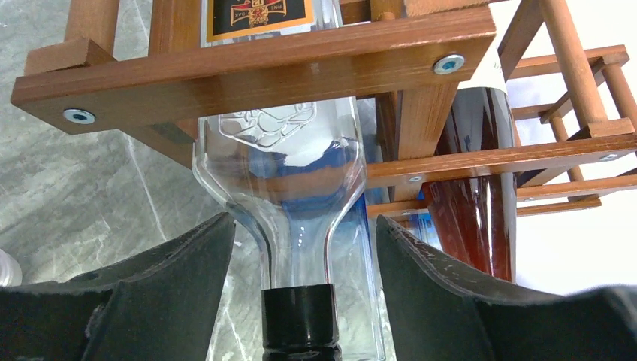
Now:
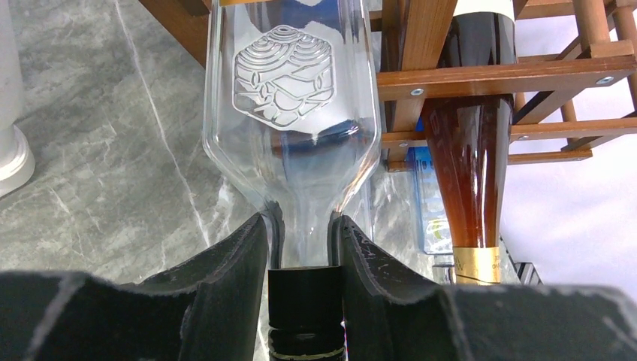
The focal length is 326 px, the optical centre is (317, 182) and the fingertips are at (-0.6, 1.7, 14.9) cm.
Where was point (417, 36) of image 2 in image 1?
[412, 135]
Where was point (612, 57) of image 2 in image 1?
[613, 136]
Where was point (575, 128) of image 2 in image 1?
[582, 188]
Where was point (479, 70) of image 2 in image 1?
[478, 156]
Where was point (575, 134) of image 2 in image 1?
[581, 193]
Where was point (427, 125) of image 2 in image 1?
[427, 192]
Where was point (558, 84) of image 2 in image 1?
[560, 163]
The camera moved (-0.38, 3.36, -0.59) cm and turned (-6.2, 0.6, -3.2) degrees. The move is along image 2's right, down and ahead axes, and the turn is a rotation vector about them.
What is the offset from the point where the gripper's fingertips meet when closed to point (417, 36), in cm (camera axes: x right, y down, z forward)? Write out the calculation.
Match in image 1: (412, 135)
Lens distortion: small
Corrected for the turn = (412, 135) rotated by (6.2, -0.6, 3.2) degrees = (414, 104)
Parallax in y = 104 - 36 = 68 px
Pixels from centre = 104 - 182 = -78 px
Depth = (focal length * move down - pixels from centre * move ahead) / parallax = (326 * 3.36 - (-78) * (-0.59)) / 68 = (1095.36 - 46.02) / 68 = 1049.34 / 68 = 15.4 cm
Right of the camera = (x - centre x) * depth / focal length = (417 - 317) * 15.4 / 326 = 4.7 cm
Down from the camera = (y - centre y) * depth / focal length = (36 - 182) * 15.4 / 326 = -6.9 cm
From the fingertips = (right, down, depth) - fingertips = (4.7, -6.9, 15.4) - (-0.6, 1.7, 14.9) = (5.3, -8.6, 0.5) cm
Between the fingers? no
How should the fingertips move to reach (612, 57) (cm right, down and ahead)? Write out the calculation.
Match in image 1: (613, 136)
Lens distortion: small
Corrected for the turn = (613, 136) rotated by (6.2, -0.6, 3.2) degrees = (615, 117)
Parallax in y = 117 - 57 = 60 px
Pixels from centre = 117 - 182 = -65 px
Depth = (focal length * move down - pixels from centre * move ahead) / parallax = (326 * 3.36 - (-65) * (-0.59)) / 60 = (1095.36 - 38.35) / 60 = 1057.01 / 60 = 17.6 cm
Right of the camera: about 16.1 cm
Down from the camera: about -6.9 cm
From the fingertips = (right, down, depth) - fingertips = (16.1, -6.9, 17.6) - (-0.6, 1.7, 14.9) = (16.7, -8.6, 2.7) cm
Between the fingers? no
